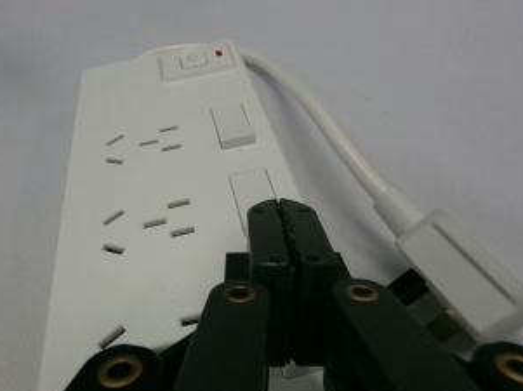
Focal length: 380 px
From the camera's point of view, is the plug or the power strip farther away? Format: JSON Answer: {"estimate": "power strip"}
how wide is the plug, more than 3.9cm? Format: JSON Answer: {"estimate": false}
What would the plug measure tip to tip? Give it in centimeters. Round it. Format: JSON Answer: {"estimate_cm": 5}
